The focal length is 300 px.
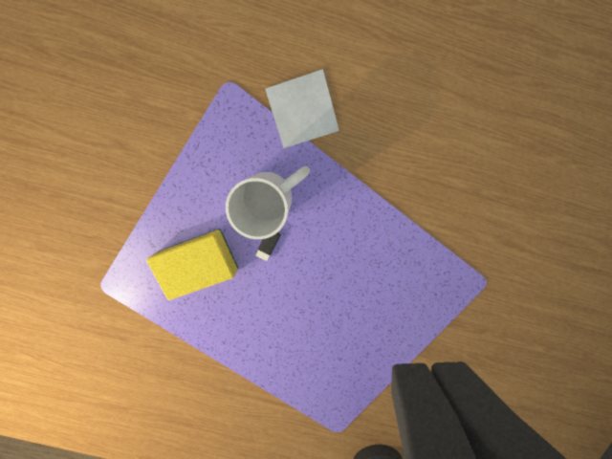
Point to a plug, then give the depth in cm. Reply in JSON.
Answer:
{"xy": [268, 246], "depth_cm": 41.5}

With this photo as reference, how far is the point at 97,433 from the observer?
0.52m

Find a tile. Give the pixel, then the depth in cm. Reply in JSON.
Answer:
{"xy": [302, 108], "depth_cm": 37.7}

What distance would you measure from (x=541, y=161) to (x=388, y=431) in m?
0.48

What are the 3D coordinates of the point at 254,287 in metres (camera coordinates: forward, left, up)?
(0.444, 0.075, -0.085)

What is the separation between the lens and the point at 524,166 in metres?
0.40

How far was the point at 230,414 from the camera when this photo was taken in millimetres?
509

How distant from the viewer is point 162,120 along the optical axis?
1.272 ft

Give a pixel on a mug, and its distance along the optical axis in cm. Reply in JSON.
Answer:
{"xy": [261, 203], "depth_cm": 40.7}

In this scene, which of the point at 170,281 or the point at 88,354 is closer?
the point at 170,281

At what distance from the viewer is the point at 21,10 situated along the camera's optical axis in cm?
35.7

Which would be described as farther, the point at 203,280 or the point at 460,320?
the point at 460,320

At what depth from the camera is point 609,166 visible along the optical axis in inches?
15.61

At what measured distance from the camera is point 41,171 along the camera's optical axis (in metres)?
0.41

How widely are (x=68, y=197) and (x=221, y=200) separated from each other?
21.1 cm

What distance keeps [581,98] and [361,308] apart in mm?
388

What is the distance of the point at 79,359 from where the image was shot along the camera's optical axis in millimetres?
483

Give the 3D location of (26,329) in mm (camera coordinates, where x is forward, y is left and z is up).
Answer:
(470, 434, -155)

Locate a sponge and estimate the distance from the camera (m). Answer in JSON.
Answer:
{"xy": [193, 264], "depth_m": 0.401}

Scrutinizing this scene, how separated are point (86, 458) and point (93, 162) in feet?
5.83

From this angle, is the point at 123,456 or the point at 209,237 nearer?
the point at 209,237
